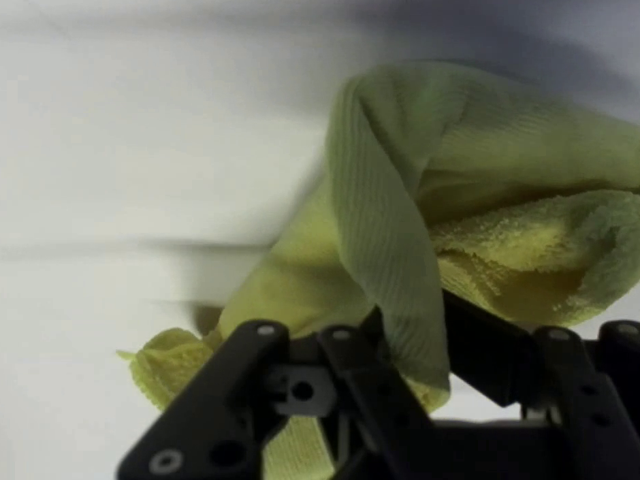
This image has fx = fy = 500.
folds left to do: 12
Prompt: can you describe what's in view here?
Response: a crumpled yellow-green cloth with a ribbed side and a fuzzy side is bunched up over a plain white surface. black gripper parts with round fasteners reach in from the bottom, right up against the fabric. soft shadows fall across the white background.

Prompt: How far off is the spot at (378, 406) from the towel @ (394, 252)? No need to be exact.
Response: approximately 50 millimetres

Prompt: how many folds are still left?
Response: there are 12 folds left to do.

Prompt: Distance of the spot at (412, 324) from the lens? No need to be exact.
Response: approximately 130 millimetres

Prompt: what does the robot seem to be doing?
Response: it looks like it's handling a piece of cloth, maybe to fold or move it.

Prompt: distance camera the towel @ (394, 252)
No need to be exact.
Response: approximately 134 millimetres

